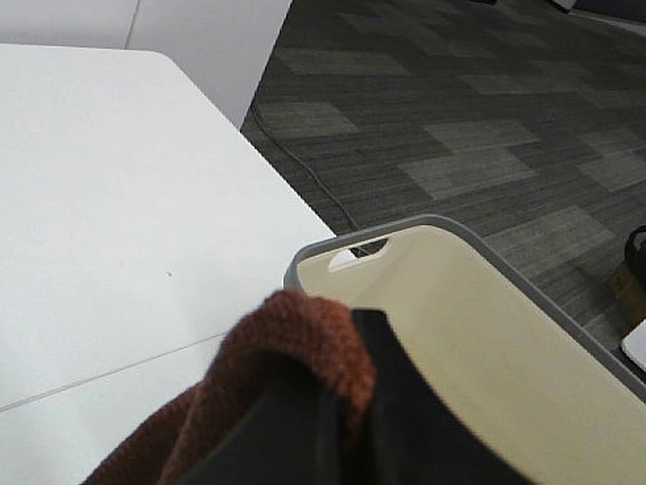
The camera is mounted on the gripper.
**Who is nearer to the camera, pixel x=323, y=15 or pixel x=352, y=106?**
pixel x=352, y=106

**In this picture, how far from the camera is pixel x=612, y=315 in feet?**
about 9.0 feet

**How far into the scene is pixel x=479, y=88, counting from the camera in feet?**
about 14.0 feet

**I'd like the distance from the camera to pixel x=508, y=36. In feet, please.**
about 18.6 feet

**How far away from the viewer does pixel x=443, y=306 sit in feet?**
about 2.3 feet

**I'm wondering how far pixel x=612, y=315 is from pixel x=423, y=11. In feet, please.**
about 11.1 feet

**the depth at pixel x=423, y=11 in feet?**
about 17.2 feet

